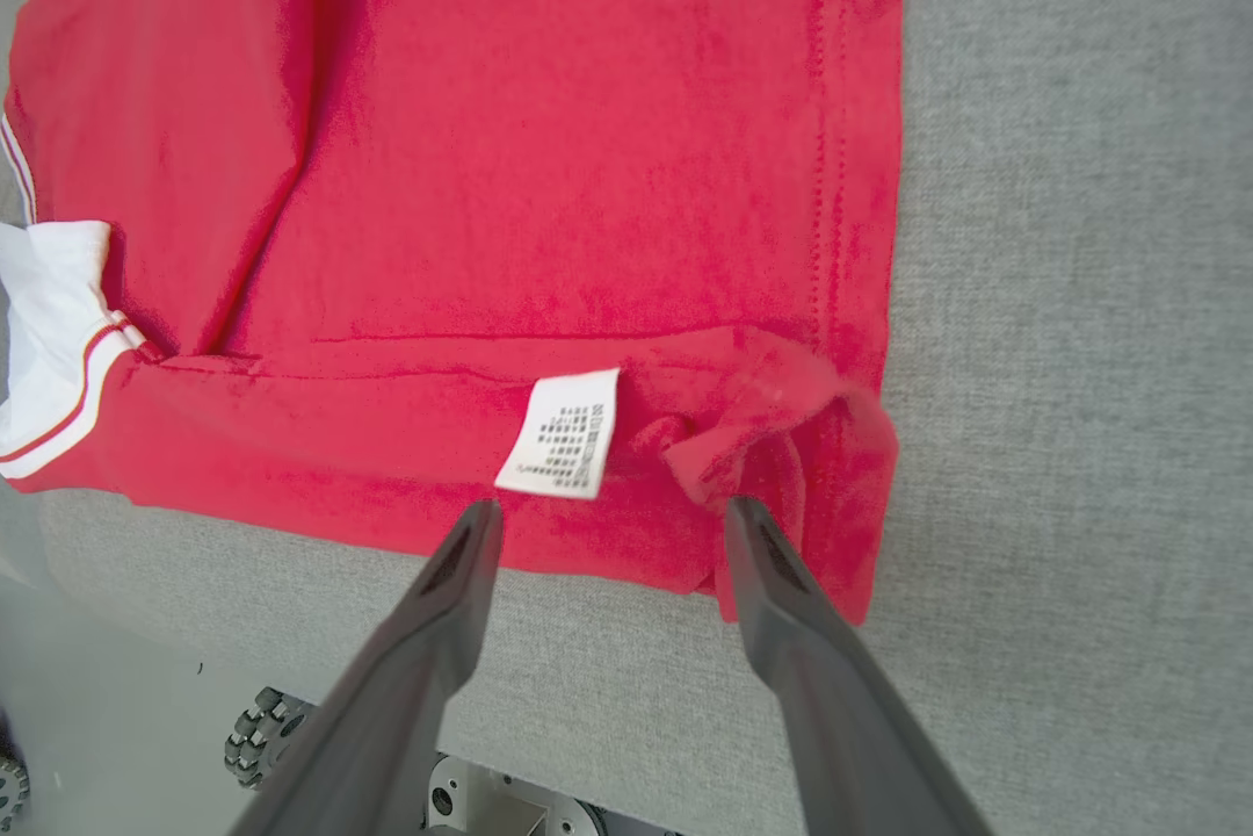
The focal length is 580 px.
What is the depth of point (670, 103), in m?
0.138
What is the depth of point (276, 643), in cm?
22.6
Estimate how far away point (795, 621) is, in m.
0.075
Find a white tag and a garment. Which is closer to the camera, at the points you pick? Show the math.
White tag: at (556, 460), depth ≈ 13.6 cm
Garment: at (448, 201), depth ≈ 16.2 cm
Compare the depths: 13.6 < 16.2
Answer: white tag
